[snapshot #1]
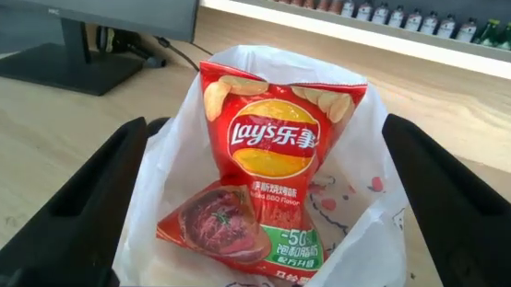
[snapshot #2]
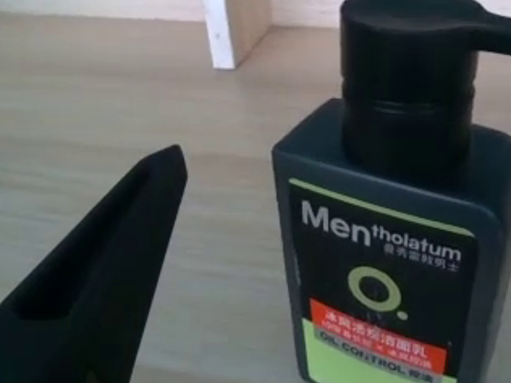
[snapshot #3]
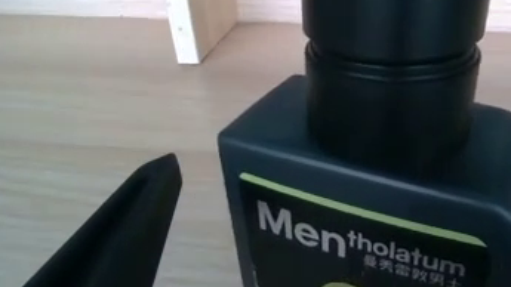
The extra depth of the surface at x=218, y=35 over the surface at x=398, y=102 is 34.2 cm.
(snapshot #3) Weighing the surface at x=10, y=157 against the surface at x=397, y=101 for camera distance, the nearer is the surface at x=397, y=101.
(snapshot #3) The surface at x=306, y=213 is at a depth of 9.0 cm.
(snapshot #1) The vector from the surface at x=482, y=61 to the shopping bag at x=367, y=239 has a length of 31.6 cm.
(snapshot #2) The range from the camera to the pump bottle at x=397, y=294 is 13.2 cm.
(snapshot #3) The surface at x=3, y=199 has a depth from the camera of 26.5 cm.
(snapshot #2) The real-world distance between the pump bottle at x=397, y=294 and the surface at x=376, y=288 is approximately 0.6 cm.
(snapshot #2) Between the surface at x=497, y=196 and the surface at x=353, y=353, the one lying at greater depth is the surface at x=353, y=353.
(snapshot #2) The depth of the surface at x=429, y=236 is 11.5 cm.
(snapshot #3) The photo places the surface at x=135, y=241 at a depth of 9.5 cm.
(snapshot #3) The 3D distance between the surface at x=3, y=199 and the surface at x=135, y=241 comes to 19.9 cm.
